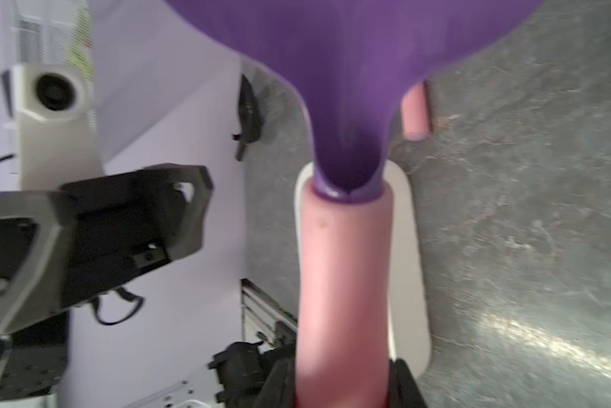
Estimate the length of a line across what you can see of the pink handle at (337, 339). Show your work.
True size ≈ 1.9 cm
Opposite edges: (297, 338), (387, 341)
Size in the image = √((387 − 297)² + (341 − 338)²) = 90 px
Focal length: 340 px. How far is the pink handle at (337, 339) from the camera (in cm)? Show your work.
Distance = focal length × true size / size in the image = 340 × 1.9 / 90 = 7.2 cm
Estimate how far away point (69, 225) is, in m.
0.148
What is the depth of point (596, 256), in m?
0.230
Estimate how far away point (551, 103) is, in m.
0.248
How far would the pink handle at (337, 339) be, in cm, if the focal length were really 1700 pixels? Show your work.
Distance = focal length × true size / size in the image = 1700 × 1.9 / 90 = 35.9 cm
